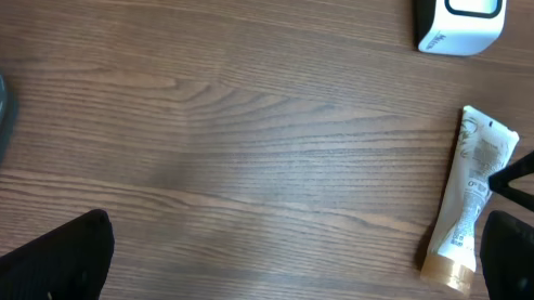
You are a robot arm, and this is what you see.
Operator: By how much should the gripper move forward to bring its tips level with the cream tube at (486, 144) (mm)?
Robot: The forward distance from the fingertips along the tool axis to the cream tube at (486, 144) is 290 millimetres.
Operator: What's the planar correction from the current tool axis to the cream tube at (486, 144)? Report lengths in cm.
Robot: The alignment correction needed for the cream tube at (486, 144) in the tool frame is 23.5 centimetres right and 15.6 centimetres down.
